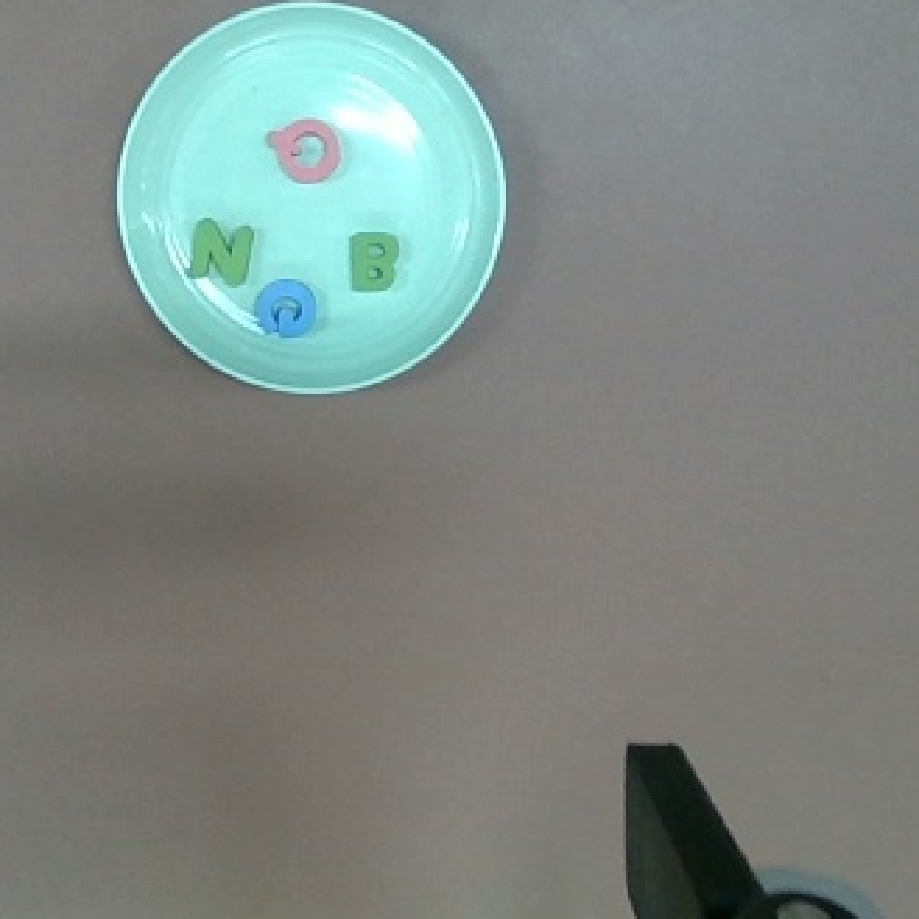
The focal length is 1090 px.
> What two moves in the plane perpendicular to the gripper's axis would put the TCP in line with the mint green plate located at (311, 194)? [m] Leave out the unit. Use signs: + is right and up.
-0.020, 0.106
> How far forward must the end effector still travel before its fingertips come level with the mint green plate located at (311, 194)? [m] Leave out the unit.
0.424
